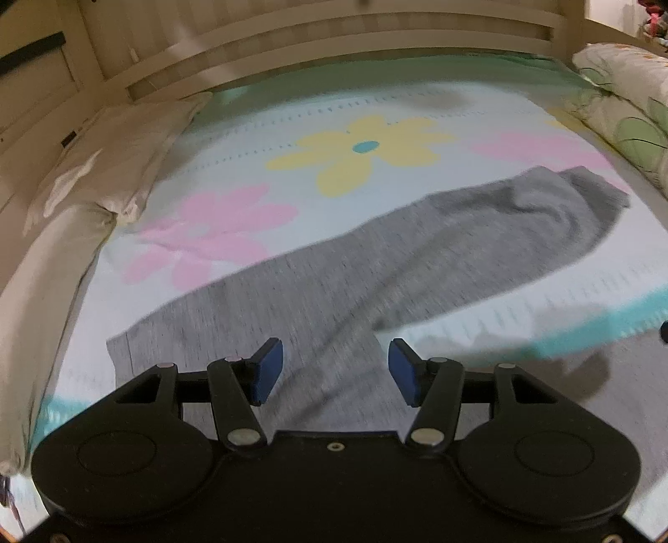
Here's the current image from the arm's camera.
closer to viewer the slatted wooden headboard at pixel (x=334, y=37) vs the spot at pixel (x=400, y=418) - The spot at pixel (x=400, y=418)
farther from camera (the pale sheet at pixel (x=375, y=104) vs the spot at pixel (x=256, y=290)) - The pale sheet at pixel (x=375, y=104)
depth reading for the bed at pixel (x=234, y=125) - 67.9 centimetres
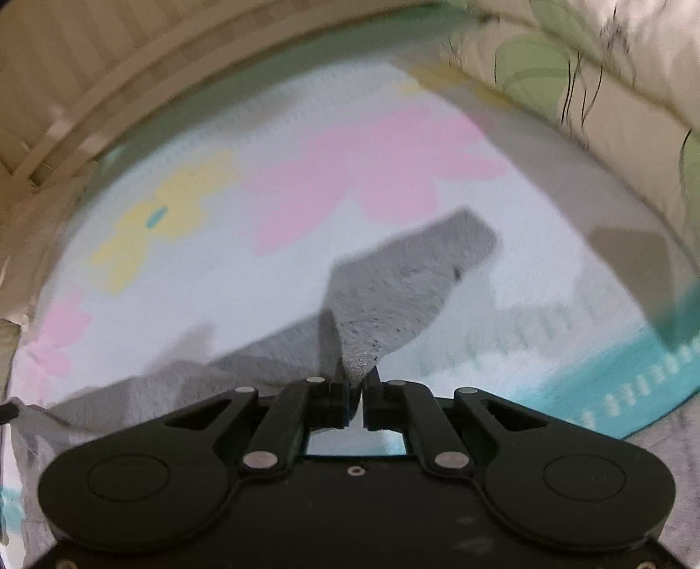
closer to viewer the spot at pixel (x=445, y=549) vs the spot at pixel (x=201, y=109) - The spot at pixel (x=445, y=549)
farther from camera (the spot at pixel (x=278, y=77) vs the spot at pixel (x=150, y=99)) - The spot at pixel (x=150, y=99)
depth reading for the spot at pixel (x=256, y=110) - 46.7 centimetres
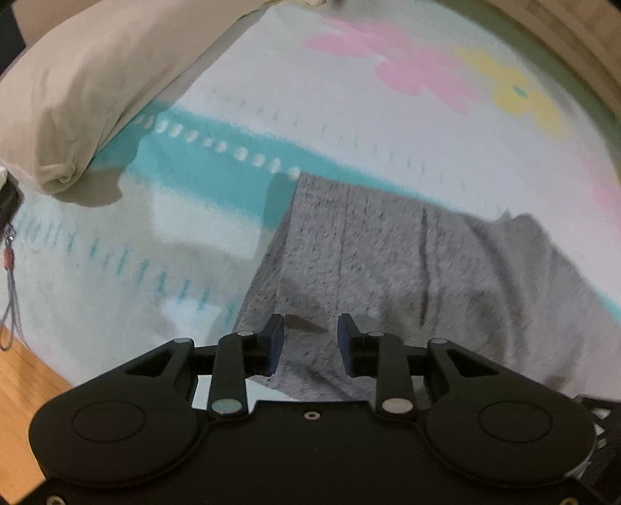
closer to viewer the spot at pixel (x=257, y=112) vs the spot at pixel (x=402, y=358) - The spot at pixel (x=402, y=358)
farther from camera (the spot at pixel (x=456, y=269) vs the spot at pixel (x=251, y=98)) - The spot at pixel (x=251, y=98)
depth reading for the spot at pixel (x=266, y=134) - 24.7 centimetres
